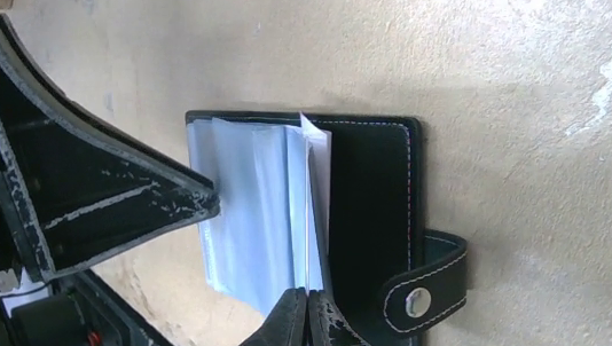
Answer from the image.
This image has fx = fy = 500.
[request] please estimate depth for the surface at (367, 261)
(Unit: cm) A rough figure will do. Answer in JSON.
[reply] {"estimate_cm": 20}
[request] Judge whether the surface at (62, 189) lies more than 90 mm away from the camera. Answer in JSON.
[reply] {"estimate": true}
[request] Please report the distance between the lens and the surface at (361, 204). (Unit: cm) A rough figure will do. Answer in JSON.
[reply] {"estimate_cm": 19}
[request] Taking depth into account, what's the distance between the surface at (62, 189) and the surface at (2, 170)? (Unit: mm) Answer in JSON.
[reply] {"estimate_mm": 22}
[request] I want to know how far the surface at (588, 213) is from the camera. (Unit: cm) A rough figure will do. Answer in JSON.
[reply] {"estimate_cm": 14}
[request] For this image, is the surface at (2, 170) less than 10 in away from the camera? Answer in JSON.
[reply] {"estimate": true}
